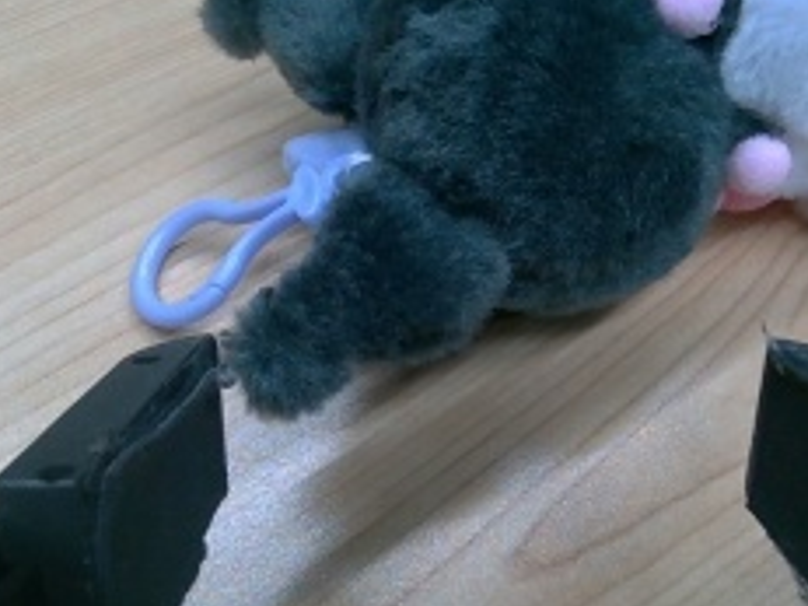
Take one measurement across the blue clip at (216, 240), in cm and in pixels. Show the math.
Physical span ≈ 5.1 cm
Endpoints: (138, 308), (346, 131)
Span in the image = √((346 − 138)² + (308 − 131)²) = 273 px
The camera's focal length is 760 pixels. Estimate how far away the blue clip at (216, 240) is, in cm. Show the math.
Depth = focal length × physical span ÷ span in the image = 760 × 5.1 ÷ 273 = 14.2 cm
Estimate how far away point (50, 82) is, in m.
0.184
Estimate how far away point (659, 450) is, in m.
0.125
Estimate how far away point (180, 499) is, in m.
0.084
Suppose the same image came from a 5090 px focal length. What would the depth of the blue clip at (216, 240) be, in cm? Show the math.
Depth = focal length × physical span ÷ span in the image = 5090 × 5.1 ÷ 273 = 95.1 cm
